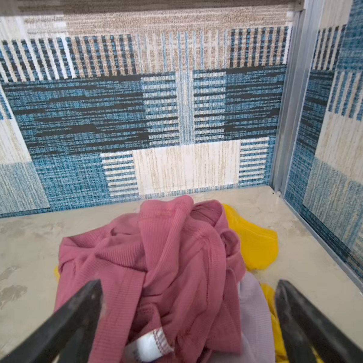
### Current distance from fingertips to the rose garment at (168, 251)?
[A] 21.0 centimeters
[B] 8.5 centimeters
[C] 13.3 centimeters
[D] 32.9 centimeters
[B]

